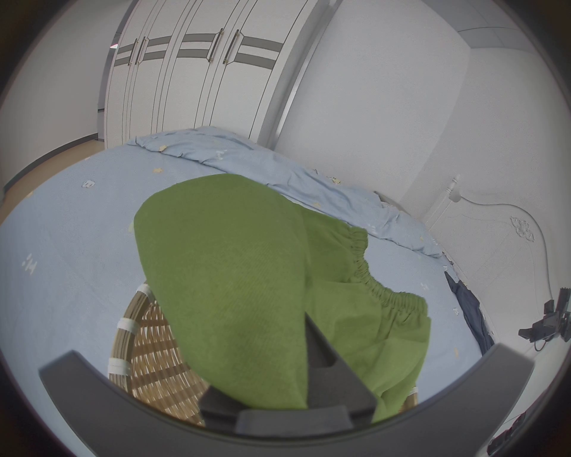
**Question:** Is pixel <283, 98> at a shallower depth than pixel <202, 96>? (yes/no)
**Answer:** No.

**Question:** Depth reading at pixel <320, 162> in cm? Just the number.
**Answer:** 140.9

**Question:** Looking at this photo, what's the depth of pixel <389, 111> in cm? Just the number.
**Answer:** 104.9

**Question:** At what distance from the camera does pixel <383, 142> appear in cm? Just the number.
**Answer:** 122.5

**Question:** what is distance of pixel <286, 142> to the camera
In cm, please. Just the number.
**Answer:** 132.3

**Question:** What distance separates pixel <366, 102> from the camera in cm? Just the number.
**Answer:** 103.8

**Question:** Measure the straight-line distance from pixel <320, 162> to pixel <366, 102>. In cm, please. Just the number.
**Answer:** 72.9

